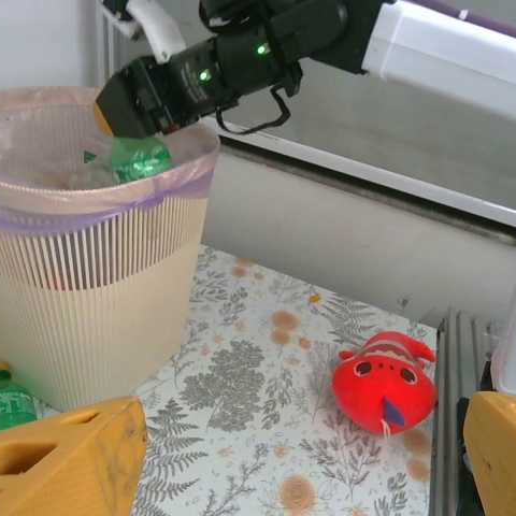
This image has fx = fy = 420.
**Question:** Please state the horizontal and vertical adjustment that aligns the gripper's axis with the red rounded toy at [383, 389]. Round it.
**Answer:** Right by 4 in, down by 11 in

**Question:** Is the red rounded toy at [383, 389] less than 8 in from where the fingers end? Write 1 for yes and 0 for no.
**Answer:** 0

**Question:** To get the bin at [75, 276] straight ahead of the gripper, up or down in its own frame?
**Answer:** Down

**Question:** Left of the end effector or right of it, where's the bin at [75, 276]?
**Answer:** Left

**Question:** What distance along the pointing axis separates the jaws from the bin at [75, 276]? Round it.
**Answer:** 10 in

